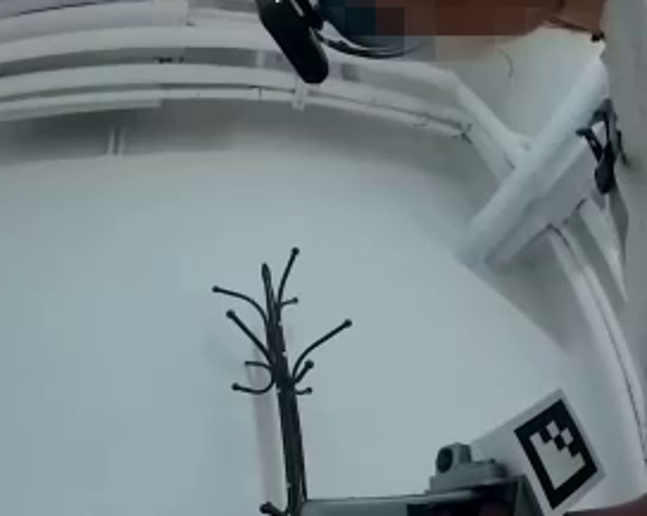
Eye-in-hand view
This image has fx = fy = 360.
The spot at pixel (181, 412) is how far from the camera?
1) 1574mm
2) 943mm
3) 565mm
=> 2)
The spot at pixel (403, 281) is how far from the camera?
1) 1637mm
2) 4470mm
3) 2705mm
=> 1)
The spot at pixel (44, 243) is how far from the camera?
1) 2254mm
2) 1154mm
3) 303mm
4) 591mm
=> 2)
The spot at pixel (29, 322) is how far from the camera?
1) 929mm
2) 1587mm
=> 1)
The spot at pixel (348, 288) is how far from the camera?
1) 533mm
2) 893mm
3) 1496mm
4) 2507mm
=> 3)
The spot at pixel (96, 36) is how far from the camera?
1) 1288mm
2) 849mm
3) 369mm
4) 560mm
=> 1)
